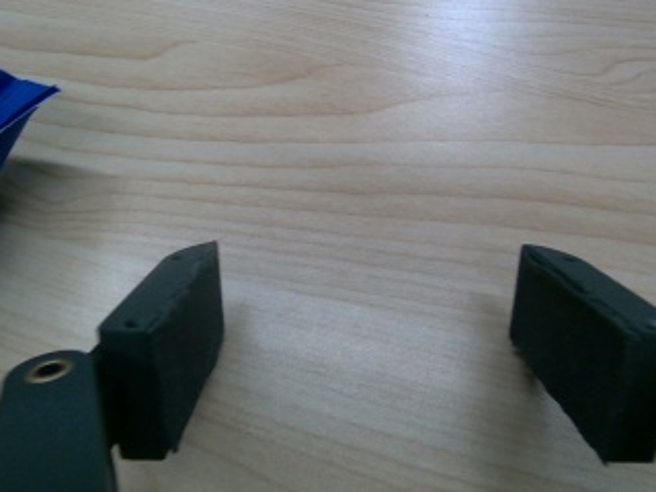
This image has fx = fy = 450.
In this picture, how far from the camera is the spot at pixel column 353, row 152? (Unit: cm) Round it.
approx. 13 cm

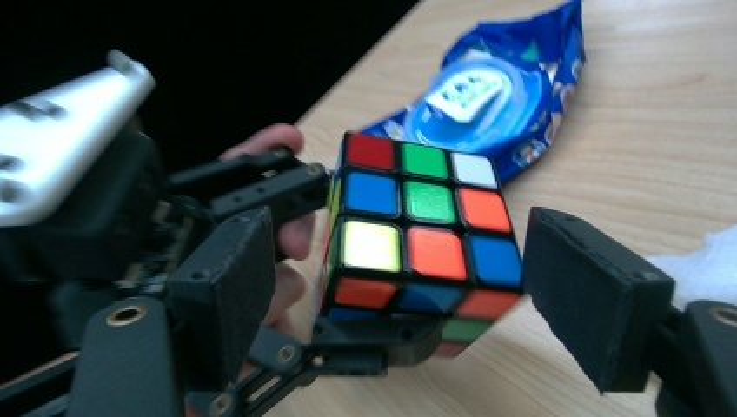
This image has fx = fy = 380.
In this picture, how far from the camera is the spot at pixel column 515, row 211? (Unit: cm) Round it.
approx. 23 cm

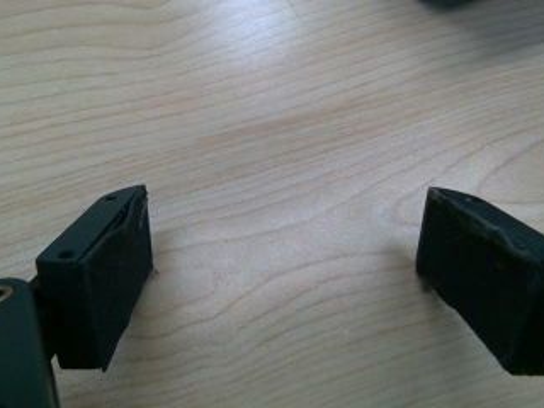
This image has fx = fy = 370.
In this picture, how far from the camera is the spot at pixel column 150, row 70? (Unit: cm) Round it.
approx. 14 cm

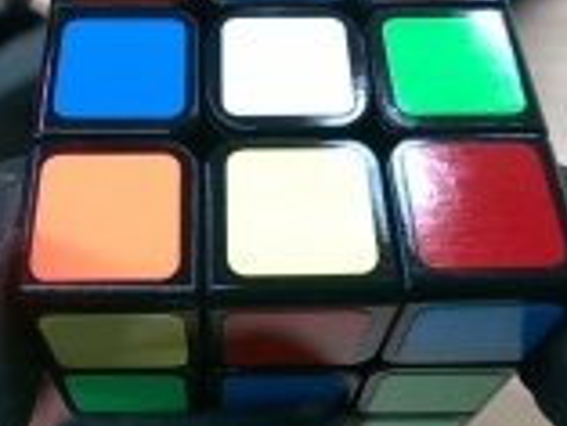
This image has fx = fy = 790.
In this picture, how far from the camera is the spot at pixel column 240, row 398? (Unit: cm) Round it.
approx. 10 cm

